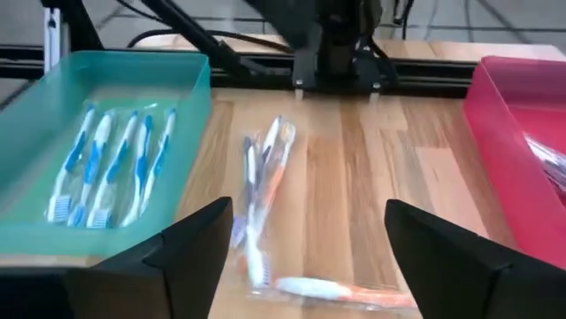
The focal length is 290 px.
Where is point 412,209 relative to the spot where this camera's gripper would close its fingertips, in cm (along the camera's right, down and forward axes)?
(3.2, -0.2, -1.4)

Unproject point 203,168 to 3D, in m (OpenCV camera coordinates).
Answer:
(-0.089, 0.009, 0.327)

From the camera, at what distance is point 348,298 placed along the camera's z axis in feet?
0.766

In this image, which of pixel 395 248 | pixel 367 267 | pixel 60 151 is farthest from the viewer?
pixel 60 151

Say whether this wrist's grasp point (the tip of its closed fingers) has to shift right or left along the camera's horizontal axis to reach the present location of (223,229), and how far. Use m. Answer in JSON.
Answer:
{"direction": "left", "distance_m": 0.030}

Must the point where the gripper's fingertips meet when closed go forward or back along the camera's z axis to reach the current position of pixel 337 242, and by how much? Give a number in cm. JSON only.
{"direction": "forward", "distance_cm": 15.8}

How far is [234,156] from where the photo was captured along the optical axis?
0.339m

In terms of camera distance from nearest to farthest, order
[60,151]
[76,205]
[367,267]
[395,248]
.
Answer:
[395,248] < [367,267] < [76,205] < [60,151]

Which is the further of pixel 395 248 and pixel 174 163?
pixel 174 163

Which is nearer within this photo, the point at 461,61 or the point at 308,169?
the point at 308,169

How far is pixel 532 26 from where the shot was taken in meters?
2.463

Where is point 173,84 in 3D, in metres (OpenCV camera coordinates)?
(-0.152, -0.106, 0.401)

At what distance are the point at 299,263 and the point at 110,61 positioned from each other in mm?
359

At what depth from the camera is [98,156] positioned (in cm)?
32.5

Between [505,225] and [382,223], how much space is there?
0.396 ft

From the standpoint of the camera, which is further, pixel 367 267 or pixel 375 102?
pixel 375 102

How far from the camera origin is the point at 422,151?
0.346 m

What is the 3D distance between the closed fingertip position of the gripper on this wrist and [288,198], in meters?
0.192

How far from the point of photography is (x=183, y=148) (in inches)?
12.22

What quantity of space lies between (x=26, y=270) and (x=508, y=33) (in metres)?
3.218

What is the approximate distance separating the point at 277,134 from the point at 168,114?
0.144m

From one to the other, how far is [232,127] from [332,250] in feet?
0.655

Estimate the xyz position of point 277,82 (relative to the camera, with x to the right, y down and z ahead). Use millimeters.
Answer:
(-8, -114, 421)

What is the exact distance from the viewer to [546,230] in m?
0.235

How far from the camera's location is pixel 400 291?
238 mm

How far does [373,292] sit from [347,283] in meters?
0.022

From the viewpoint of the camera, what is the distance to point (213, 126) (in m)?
0.373
